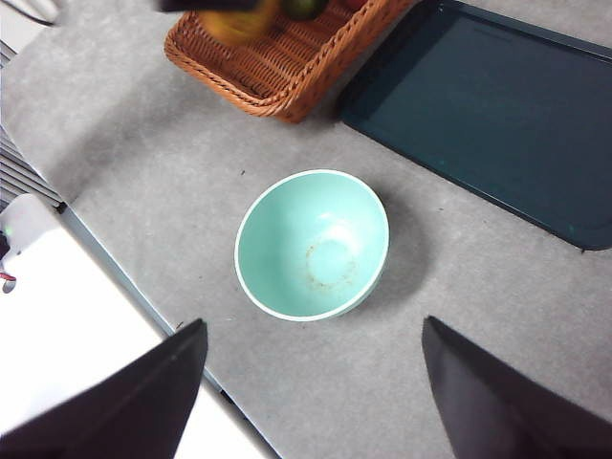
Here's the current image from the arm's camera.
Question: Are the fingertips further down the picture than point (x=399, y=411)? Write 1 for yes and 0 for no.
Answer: 0

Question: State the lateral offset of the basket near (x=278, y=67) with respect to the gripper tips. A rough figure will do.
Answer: Left: 4 centimetres

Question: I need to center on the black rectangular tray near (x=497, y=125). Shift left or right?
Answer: Right

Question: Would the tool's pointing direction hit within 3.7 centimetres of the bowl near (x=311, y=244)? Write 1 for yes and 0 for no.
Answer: 0

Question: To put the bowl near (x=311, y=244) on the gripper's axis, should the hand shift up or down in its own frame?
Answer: Down

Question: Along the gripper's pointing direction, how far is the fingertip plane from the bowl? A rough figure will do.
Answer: 24 centimetres

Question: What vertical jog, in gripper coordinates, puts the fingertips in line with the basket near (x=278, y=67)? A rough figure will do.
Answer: Up: 7 centimetres

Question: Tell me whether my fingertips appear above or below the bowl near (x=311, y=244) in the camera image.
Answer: Below

